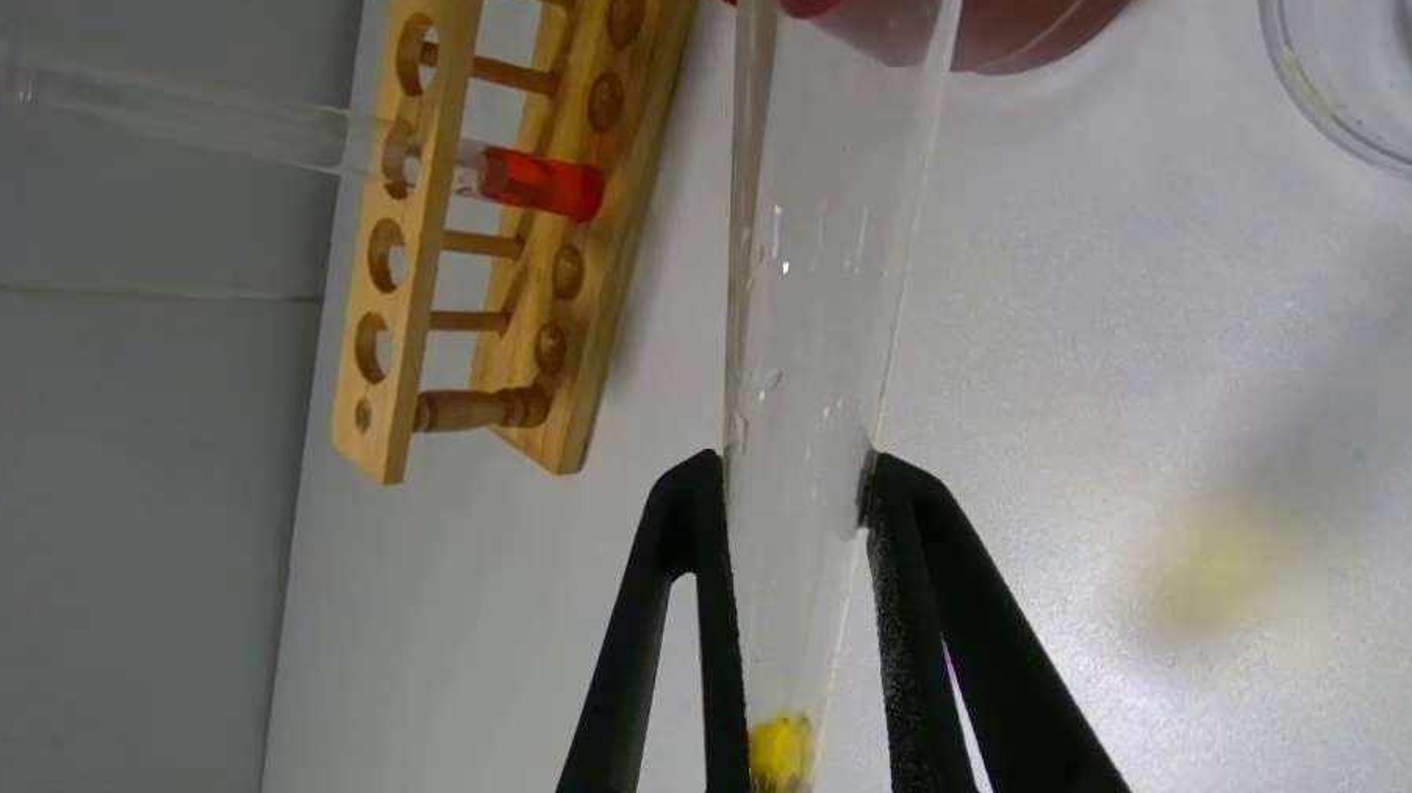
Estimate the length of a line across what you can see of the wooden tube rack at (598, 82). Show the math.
Physical size: about 9.2 cm
Opposite edges: (364, 200), (637, 239)
Size in the image = sqrt((637 - 364)^2 + (239 - 200)^2) = 276 px
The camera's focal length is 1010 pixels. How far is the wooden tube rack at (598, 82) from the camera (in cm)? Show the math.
Depth = focal length * physical size / size in the image = 1010 * 9.2 / 276 = 33.7 cm
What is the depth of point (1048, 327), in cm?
26.2
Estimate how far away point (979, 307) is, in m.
0.274
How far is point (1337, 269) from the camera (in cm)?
21.6
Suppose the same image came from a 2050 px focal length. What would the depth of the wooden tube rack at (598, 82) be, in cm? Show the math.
Depth = focal length * physical size / size in the image = 2050 * 9.2 / 276 = 68.3 cm
